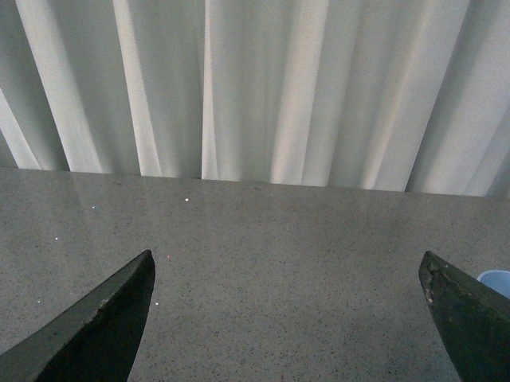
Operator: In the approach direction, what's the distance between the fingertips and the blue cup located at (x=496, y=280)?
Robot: 17.2 centimetres from the fingertips.
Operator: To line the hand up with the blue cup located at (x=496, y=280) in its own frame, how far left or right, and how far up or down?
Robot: The gripper should go 25.3 centimetres right and 18.1 centimetres down.
